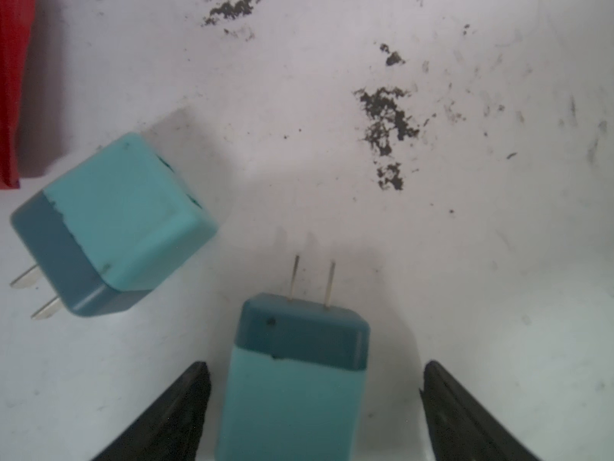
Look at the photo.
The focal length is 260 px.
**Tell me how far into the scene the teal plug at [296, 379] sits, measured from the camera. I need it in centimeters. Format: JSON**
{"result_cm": 7.5}

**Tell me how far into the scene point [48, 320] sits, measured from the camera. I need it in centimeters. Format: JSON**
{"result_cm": 10.4}

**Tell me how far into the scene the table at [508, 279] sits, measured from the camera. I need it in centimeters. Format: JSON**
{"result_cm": 10.5}

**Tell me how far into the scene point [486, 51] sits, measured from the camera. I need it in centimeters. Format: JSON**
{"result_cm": 12.1}

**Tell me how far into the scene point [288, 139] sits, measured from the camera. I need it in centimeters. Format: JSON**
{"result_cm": 11.4}

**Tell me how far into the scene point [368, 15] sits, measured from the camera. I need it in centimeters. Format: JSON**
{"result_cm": 12.4}

